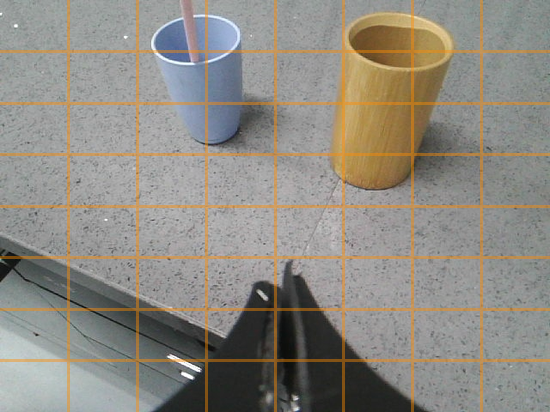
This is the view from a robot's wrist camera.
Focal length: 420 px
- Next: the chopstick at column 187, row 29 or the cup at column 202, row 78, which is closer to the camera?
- The chopstick is closer to the camera.
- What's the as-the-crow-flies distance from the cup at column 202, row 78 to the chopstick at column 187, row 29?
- Close to 5.3 cm.
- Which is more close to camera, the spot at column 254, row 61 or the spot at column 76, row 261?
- Pretty sure it's the spot at column 76, row 261.
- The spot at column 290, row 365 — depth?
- Roughly 9.1 cm.
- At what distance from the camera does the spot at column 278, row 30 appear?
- Approximately 57.8 cm.
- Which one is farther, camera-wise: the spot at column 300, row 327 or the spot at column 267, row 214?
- That's the spot at column 267, row 214.
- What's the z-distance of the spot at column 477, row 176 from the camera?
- 40.6 cm.
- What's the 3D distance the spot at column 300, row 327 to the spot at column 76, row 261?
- It's about 32.2 cm.
